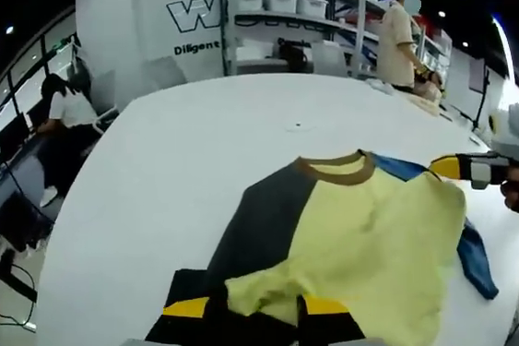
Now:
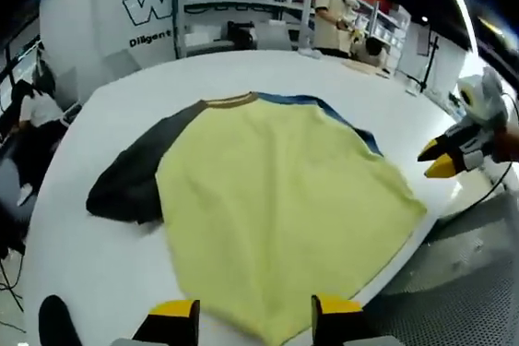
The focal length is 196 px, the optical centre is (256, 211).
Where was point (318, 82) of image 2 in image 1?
[414, 137]
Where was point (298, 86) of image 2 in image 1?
[402, 144]
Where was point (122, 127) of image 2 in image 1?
[164, 187]
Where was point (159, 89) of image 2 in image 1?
[219, 116]
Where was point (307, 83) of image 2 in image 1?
[407, 139]
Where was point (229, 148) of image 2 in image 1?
[377, 300]
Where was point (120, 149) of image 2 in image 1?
[165, 248]
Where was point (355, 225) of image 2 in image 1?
out of view
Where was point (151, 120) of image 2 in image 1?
[218, 187]
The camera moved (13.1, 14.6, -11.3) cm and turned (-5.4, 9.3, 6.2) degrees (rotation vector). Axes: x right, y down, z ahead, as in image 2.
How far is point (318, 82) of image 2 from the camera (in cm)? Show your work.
Same point in image 1: (414, 137)
Lens distortion: too large to triangulate
Depth ≈ 51.8 cm
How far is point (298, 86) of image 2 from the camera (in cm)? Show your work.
Same point in image 1: (402, 144)
Lens distortion: too large to triangulate
Depth ≈ 46.9 cm
